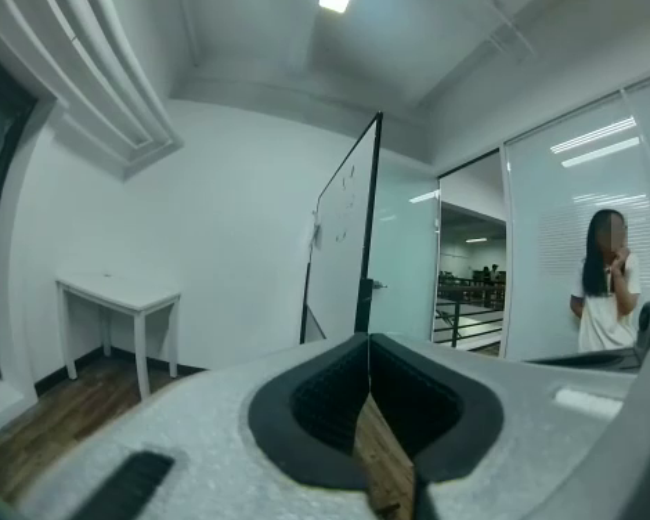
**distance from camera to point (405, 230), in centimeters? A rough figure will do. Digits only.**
208

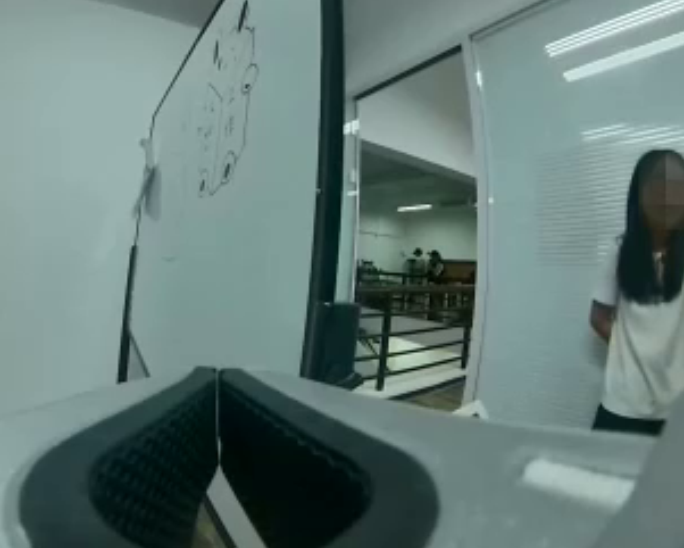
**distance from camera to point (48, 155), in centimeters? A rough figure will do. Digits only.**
116

